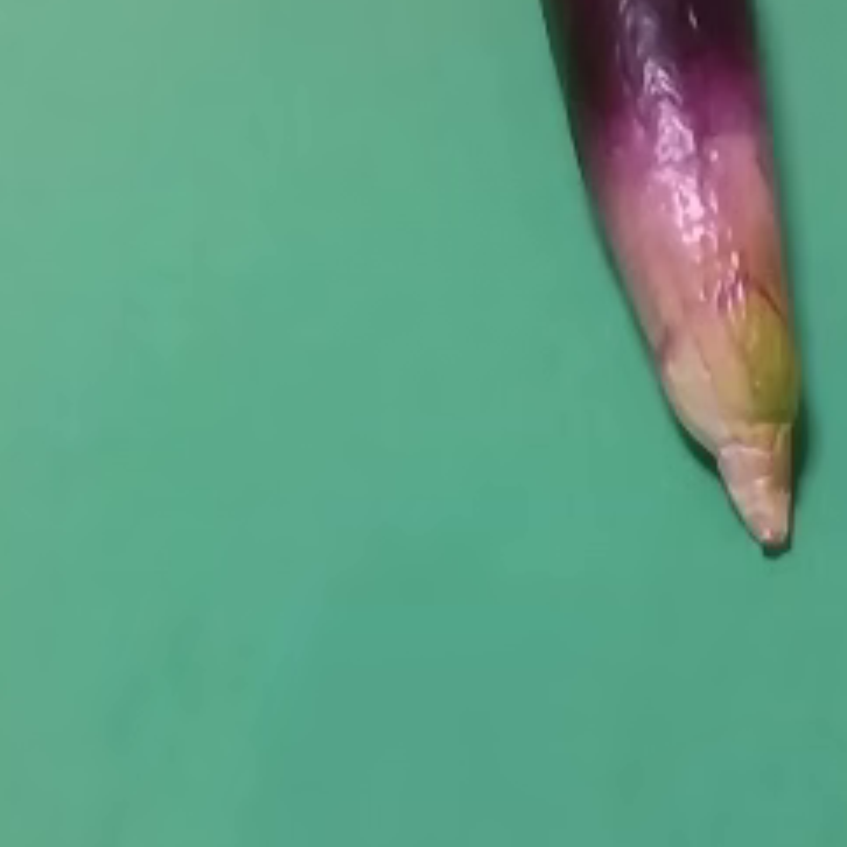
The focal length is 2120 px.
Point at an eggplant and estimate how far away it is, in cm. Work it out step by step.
Location: (673, 131)
Endpoints: (590, 192), (774, 166)
Span in pixels = sqrt((774 - 590)^2 + (192 - 166)^2) = 186 px
Physical span: about 3.7 cm
Depth = focal length * physical span / span in pixels = 2120 * 3.7 / 186 = 42.2 cm
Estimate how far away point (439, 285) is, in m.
0.438
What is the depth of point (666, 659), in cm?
39.8
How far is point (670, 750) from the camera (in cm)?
38.9
